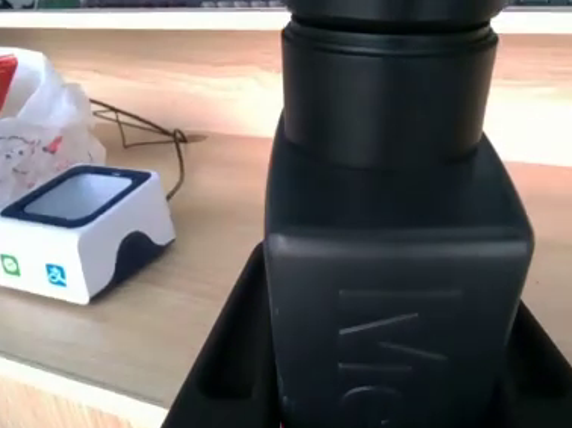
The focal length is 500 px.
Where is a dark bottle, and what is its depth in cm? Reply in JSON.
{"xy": [401, 239], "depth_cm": 6.3}
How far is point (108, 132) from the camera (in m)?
0.766
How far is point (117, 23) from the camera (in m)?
0.654
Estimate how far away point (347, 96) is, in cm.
6.6
